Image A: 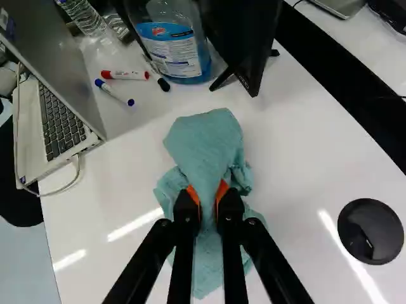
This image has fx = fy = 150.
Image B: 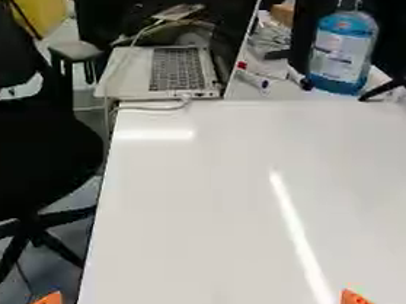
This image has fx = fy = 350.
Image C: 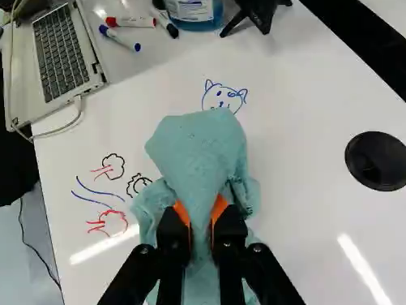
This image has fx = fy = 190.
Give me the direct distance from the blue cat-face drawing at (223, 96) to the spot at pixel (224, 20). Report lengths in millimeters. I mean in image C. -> Estimated: 187 mm.
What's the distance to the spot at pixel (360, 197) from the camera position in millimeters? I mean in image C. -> The camera is 263 mm from the spot at pixel (360, 197).
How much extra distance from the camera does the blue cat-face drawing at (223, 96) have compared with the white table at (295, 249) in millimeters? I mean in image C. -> The blue cat-face drawing at (223, 96) sits 104 mm further back.
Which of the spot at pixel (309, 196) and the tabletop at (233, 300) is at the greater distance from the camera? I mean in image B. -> The spot at pixel (309, 196) sits farther back.
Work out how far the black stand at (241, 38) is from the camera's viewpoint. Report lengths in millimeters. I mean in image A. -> It's 189 mm away.
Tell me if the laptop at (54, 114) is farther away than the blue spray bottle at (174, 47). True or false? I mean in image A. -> true
